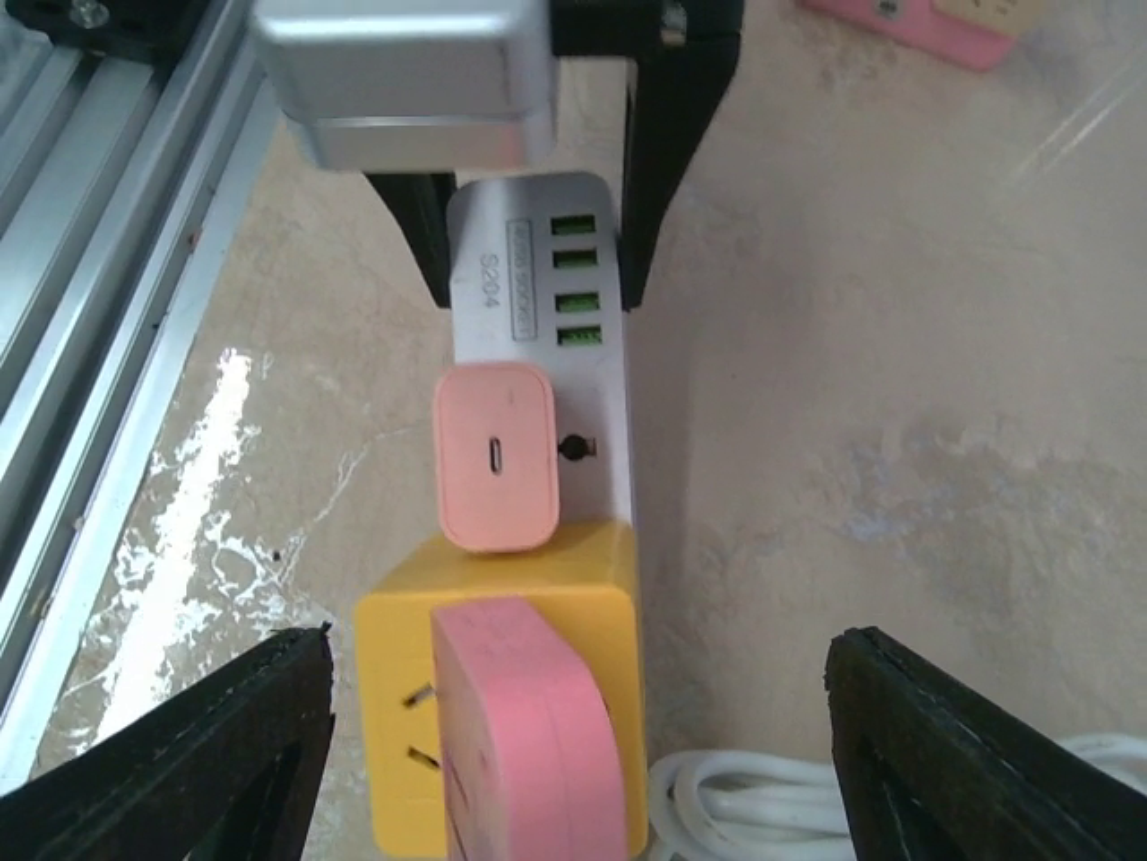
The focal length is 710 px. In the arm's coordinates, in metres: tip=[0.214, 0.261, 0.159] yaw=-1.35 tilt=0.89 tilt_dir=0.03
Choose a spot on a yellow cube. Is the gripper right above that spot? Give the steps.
Yellow cube: at (592, 574)
Going straight down, the gripper lands at: (576, 671)
Error right in the image ≈ 0.012 m
Error up in the image ≈ 0.023 m
Image right, in the arm's axes = (cos(yaw), sin(yaw)) = (cos(-1.35), sin(-1.35)) = (0.219, -0.976)
Image up, in the arm's axes = (-sin(yaw), cos(yaw)) = (0.976, 0.219)
Move = error right × image right + error up × image up = 0.012 × (0.219, -0.976) + 0.023 × (0.976, 0.219) = (0.025, -0.007) m
New position = tip + move = (0.214, 0.261) + (0.025, -0.007) = (0.239, 0.254) m
Distance to move = √(0.025² + (-0.007)²) = 0.026 m
Lined up (within 0.02 m)? 0.026 ≥ 0.02, so no
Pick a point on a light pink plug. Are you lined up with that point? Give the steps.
Light pink plug: at (499, 458)
Going straight down, the gripper lands at: (576, 671)
Error right in the image ≈ -0.007 m
Error up in the image ≈ 0.049 m
Image right, in the arm's axes = (cos(yaw), sin(yaw)) = (cos(-1.35), sin(-1.35)) = (0.219, -0.976)
Image up, in the arm's axes = (-sin(yaw), cos(yaw)) = (0.976, 0.219)
Move = error right × image right + error up × image up = -0.007 × (0.219, -0.976) + 0.049 × (0.976, 0.219) = (0.046, 0.018) m
New position = tip + move = (0.214, 0.261) + (0.046, 0.018) = (0.260, 0.279) m
Distance to move = √(0.046² + 0.018²) = 0.049 m
Lined up (within 0.02 m)? 0.049 ≥ 0.02, so no
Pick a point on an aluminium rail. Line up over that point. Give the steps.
Aluminium rail: at (108, 269)
Going straight down, the gripper lands at: (576, 671)
Error right in the image ≈ -0.155 m
Error up in the image ≈ 0.160 m
Image right, in the arm's axes = (cos(yaw), sin(yaw)) = (cos(-1.35), sin(-1.35)) = (0.219, -0.976)
Image up, in the arm's axes = (-sin(yaw), cos(yaw)) = (0.976, 0.219)
Move = error right × image right + error up × image up = -0.155 × (0.219, -0.976) + 0.160 × (0.976, 0.219) = (0.122, 0.186) m
New position = tip + move = (0.214, 0.261) + (0.122, 0.186) = (0.336, 0.447) m
Distance to move = √(0.122² + 0.186²) = 0.222 m
Already lined up (within 0.02 m)? 0.222 ≥ 0.02, so no
